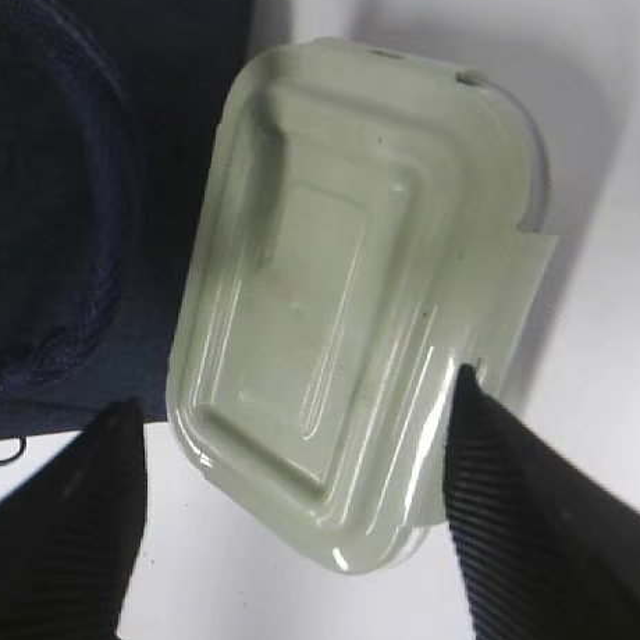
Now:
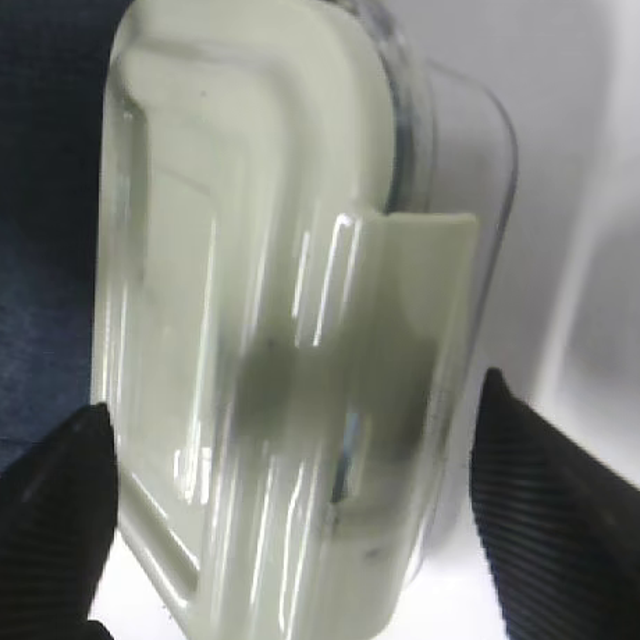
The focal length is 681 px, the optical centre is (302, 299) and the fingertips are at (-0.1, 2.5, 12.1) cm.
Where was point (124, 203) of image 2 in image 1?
[250, 207]
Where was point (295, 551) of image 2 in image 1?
[423, 451]
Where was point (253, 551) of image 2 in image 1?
[390, 456]
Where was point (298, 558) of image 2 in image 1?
[423, 457]
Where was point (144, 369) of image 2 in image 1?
[257, 335]
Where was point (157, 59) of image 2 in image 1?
[321, 103]
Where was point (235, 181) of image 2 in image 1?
[400, 203]
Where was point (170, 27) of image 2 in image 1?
[336, 83]
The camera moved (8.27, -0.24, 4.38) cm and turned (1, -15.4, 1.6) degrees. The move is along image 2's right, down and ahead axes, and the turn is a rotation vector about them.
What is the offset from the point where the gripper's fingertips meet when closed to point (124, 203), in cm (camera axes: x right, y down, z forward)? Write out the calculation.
Same point in image 1: (250, 207)
Lens distortion: small
Without the rotation = (250, 207) rotated by (-1, 15.4, -1.6) degrees = (432, 217)
Disparity in x = 432 − 124 = 308 px
Pixels from centre = 432 − 302 = 130 px
Depth = (focal length × move right − pixels from centre × move ahead) / disparity = (681 × 8.27 − 130 × 4.38) / 308 = (5631.87 − 569.4) / 308 = 5062.47 / 308 = 16.4 cm
Right of the camera = (x − centre x) × depth / focal length = (124 − 302) × 16.4 / 681 = -4.3 cm
Down from the camera = (y − centre y) × depth / focal length = (203 − 299) × 16.4 / 681 = -2.3 cm
Offset = (right, down, depth) − fingertips = (-4.3, -2.3, 16.4) − (-0.1, 2.5, 12.1) = (-4.2, -4.8, 4.3) cm
Between the fingers? no
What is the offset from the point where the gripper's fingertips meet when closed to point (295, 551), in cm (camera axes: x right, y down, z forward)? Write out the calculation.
Same point in image 1: (423, 451)
Lens distortion: small
Without the rotation = (423, 451) rotated by (-1, 15.4, -1.6) degrees = (632, 472)
Disparity in x = 632 − 295 = 337 px
Pixels from centre = 632 − 302 = 330 px
Depth = (focal length × move right − pixels from centre × move ahead) / disparity = (681 × 8.27 − 330 × 4.38) / 337 = (5631.87 − 1445.4) / 337 = 4186.47 / 337 = 12.4 cm
Right of the camera = (x − centre x) × depth / focal length = (295 − 302) × 12.4 / 681 = -0.1 cm
Down from the camera = (y − centre y) × depth / focal length = (551 − 299) × 12.4 / 681 = 4.6 cm
Offset = (right, down, depth) − fingertips = (-0.1, 4.6, 12.4) − (-0.1, 2.5, 12.1) = (0.0, 2.1, 0.3) cm
Between the fingers? no
